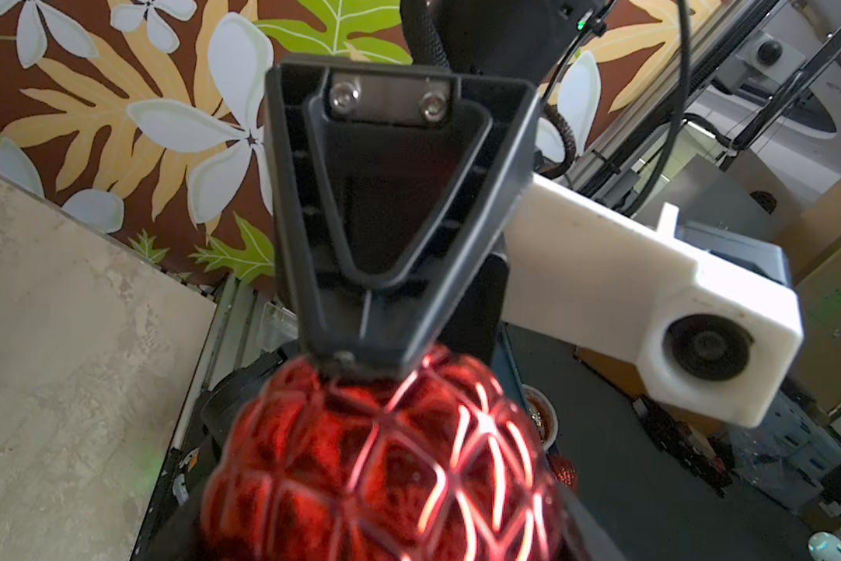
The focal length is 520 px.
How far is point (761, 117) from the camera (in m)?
0.477
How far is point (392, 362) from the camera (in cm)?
7.2
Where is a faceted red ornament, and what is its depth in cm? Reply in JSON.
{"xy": [380, 505], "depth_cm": 6.5}
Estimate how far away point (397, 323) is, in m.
0.077
